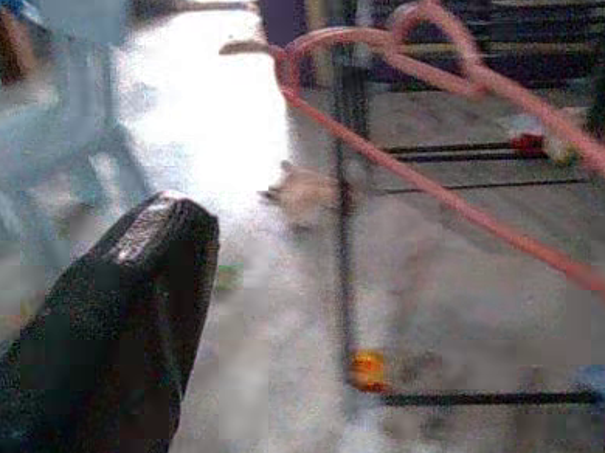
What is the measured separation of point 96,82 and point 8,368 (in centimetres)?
128.1

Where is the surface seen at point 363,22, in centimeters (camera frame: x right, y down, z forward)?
(9.4, -30.6, 92.8)

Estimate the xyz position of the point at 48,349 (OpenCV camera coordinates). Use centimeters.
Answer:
(-2.5, 1.2, 6.6)

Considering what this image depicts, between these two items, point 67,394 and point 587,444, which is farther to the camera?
point 587,444

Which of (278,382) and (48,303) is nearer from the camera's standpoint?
(48,303)

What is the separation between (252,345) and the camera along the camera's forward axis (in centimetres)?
111.0

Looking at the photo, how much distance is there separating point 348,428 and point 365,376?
0.085m

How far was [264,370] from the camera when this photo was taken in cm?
106.2

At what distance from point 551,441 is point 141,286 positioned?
0.943 meters

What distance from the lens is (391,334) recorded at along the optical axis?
1087mm

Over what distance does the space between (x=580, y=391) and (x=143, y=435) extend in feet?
3.122

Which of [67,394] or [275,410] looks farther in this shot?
[275,410]

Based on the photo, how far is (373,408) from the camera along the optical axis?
969 mm

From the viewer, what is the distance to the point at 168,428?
3.33 inches

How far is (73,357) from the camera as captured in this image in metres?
0.065

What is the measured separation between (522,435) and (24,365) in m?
0.947

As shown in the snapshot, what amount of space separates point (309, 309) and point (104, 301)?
110.3 cm

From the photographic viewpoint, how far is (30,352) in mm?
66

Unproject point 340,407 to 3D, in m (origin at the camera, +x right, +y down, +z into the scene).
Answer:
(0.062, 0.281, 0.981)

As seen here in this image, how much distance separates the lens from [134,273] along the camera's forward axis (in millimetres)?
75

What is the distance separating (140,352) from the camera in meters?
0.075
